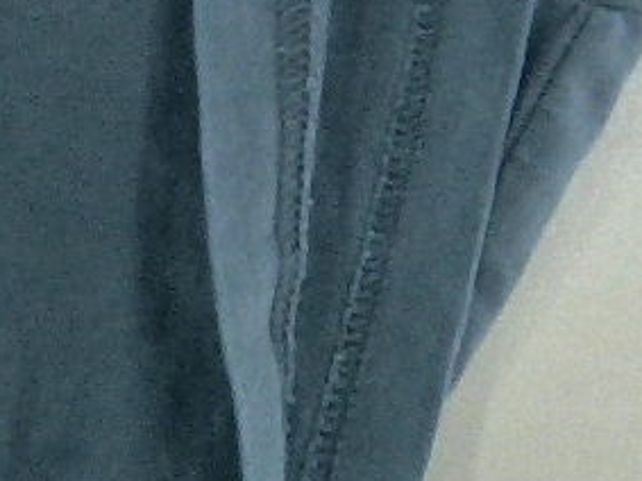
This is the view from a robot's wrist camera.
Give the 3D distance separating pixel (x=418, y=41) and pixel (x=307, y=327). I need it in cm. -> That's roughly 5.5 cm.
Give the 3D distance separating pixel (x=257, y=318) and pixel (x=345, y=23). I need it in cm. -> That's roughly 5.6 cm.
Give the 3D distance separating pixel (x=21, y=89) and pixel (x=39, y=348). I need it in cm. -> That's roughly 4.6 cm.
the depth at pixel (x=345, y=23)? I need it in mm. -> 189 mm.
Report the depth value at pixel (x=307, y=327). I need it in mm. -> Around 185 mm.
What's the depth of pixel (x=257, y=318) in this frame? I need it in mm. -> 180 mm.
